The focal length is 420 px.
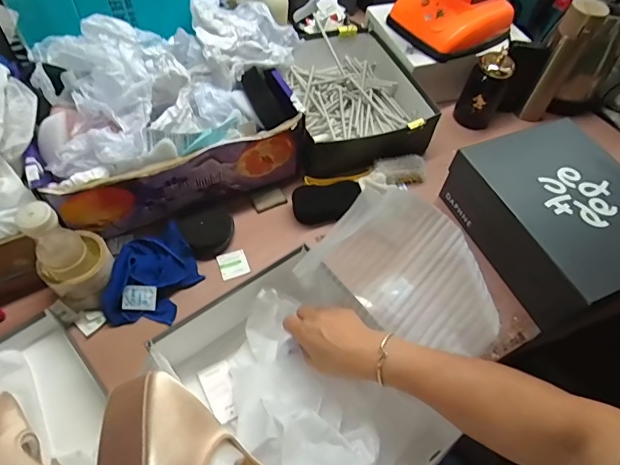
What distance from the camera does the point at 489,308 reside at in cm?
48.9

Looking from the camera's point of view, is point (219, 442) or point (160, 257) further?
point (160, 257)

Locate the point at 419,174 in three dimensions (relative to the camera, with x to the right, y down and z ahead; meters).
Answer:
(0.201, -0.108, 0.783)

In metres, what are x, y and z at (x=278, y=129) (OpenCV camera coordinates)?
(-0.050, -0.162, 0.664)

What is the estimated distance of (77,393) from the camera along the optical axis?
0.570m

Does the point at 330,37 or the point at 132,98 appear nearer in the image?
the point at 132,98

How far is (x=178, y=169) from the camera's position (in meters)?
0.630

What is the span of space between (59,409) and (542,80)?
99.9 cm

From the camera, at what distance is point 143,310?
619 millimetres

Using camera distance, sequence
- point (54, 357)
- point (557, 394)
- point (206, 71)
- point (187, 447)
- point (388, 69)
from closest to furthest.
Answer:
point (187, 447) → point (557, 394) → point (54, 357) → point (206, 71) → point (388, 69)

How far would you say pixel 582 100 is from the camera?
0.935 metres

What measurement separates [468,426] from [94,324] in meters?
0.508

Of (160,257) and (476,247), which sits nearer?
(160,257)

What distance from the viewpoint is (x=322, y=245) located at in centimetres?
56.3

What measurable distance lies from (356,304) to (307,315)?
0.215 feet

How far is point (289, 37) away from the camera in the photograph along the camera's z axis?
736 mm

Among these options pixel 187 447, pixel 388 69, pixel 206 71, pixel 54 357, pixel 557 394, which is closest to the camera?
pixel 187 447

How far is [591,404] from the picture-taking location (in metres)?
0.372

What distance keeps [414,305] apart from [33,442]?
48.0 centimetres

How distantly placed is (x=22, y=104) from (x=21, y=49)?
178mm

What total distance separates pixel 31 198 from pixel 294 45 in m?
0.481

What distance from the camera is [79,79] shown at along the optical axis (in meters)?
0.619

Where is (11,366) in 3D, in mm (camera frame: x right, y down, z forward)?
(-388, 174, 552)
